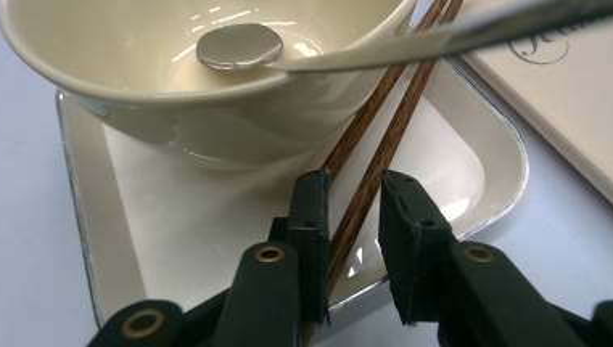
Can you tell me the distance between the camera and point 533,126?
0.138 meters

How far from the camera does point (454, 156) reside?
13.8cm

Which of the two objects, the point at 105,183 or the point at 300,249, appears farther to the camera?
the point at 105,183

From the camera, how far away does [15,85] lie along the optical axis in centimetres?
17.5

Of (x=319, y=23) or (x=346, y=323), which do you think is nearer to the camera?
(x=346, y=323)

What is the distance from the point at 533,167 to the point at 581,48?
0.250 ft

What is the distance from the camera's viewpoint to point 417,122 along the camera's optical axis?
0.482 feet

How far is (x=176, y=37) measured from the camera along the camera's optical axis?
15.3 centimetres

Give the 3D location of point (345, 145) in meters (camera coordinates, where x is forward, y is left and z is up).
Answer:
(0.140, -0.016, 0.011)

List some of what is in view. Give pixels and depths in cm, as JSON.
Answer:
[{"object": "cream bowl", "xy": [176, 84], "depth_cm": 15.1}, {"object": "small white dish", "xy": [459, 163], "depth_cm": 13.6}, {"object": "metal spoon", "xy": [242, 48], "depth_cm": 14.7}]

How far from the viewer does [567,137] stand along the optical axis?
0.139 metres

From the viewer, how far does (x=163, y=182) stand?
0.139 meters

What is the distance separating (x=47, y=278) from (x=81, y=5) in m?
0.095

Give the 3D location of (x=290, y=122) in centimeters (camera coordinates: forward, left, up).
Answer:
(8.8, 0.4, 1.3)

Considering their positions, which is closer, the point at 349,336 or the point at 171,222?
the point at 349,336

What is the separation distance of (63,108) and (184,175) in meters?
0.054

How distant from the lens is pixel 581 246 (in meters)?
0.119

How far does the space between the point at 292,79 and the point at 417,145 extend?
8.4cm
